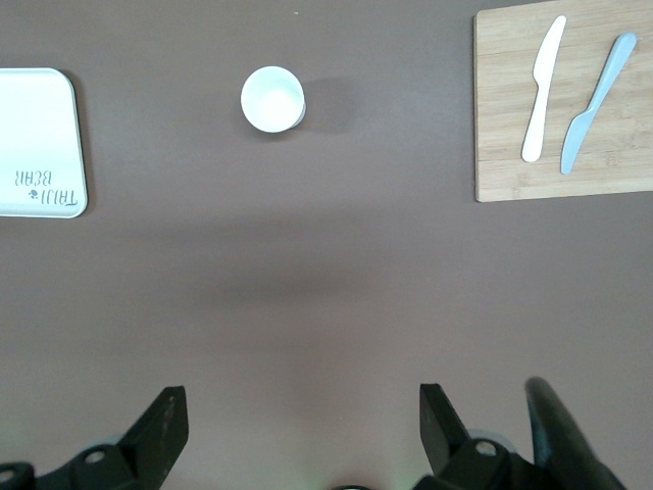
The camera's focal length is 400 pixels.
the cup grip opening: 7.8 centimeters
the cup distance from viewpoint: 51.3 centimeters
